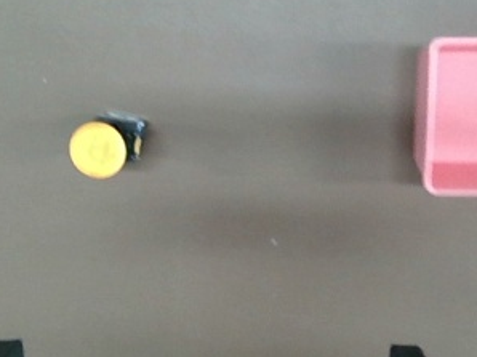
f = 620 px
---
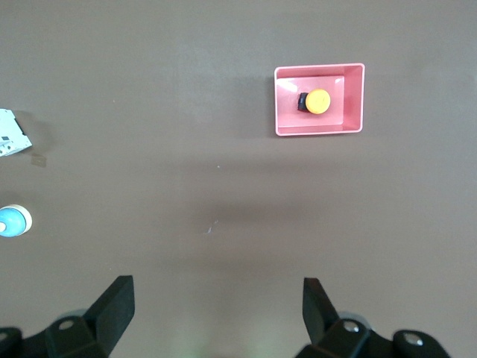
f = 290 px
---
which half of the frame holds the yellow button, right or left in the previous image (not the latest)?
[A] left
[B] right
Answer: A
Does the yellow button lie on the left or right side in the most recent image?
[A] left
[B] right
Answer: B
